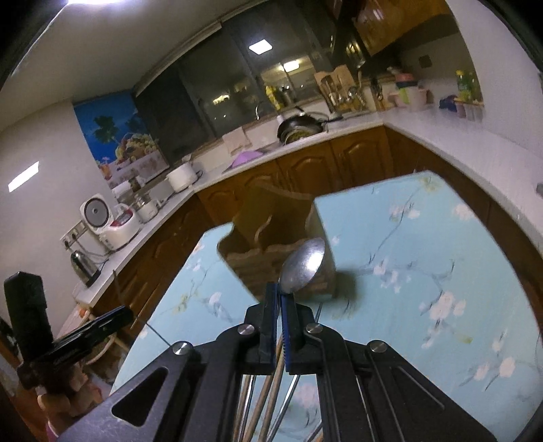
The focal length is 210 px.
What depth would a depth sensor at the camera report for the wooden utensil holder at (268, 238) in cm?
29.2
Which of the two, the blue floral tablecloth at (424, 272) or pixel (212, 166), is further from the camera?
pixel (212, 166)
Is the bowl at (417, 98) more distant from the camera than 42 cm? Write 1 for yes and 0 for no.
1
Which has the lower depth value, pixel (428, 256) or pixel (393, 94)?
pixel (428, 256)
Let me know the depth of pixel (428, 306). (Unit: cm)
21.0
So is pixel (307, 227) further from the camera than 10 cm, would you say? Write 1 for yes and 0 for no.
1
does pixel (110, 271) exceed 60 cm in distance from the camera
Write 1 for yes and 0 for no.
1
